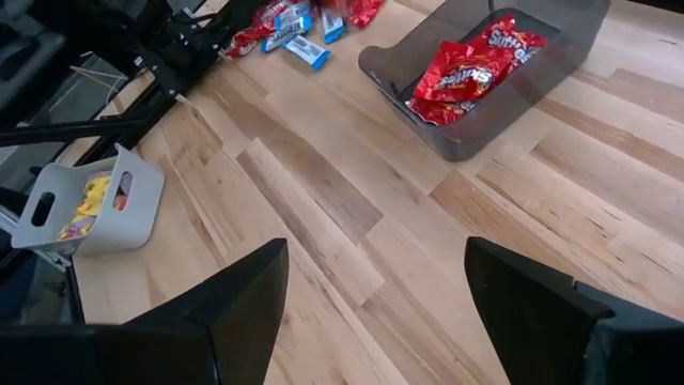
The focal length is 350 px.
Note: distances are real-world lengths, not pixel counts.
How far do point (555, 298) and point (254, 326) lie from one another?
6.3cm

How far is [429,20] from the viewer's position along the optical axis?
368 millimetres

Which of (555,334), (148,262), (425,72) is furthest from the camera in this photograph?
(148,262)

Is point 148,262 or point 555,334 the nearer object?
point 555,334

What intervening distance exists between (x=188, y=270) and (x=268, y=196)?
0.467ft

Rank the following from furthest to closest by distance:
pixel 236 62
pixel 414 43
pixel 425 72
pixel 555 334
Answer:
1. pixel 236 62
2. pixel 425 72
3. pixel 414 43
4. pixel 555 334

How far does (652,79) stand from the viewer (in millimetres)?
302

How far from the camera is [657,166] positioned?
27.7 cm

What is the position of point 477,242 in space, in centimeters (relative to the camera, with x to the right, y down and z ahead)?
(3.8, 1.5, 10.1)

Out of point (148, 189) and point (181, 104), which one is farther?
point (181, 104)

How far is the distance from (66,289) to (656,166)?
757mm

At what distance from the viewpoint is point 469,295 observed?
298 mm

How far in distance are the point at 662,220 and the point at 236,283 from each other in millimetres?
323

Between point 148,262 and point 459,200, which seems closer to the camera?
point 459,200

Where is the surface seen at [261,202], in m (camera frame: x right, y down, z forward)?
(-0.110, 0.013, 0.437)

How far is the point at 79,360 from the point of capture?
0.04 metres

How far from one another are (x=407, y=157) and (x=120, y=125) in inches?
19.70

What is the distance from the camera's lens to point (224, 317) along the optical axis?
64 millimetres

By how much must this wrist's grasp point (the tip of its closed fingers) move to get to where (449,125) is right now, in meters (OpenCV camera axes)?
(0.072, -0.073, 0.175)

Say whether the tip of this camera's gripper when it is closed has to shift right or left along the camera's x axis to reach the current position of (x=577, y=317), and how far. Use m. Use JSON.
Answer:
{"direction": "right", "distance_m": 0.030}

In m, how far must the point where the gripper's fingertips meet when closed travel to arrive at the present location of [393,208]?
0.25

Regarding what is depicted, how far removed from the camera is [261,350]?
0.272 ft

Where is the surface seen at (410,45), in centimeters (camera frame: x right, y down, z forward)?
(6.7, -15.8, 37.4)

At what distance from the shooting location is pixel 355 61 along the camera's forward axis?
0.46 m

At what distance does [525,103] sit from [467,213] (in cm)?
11.6

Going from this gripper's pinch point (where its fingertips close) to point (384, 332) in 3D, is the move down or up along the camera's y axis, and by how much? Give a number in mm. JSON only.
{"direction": "down", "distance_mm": 109}

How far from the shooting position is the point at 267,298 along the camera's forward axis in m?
0.09
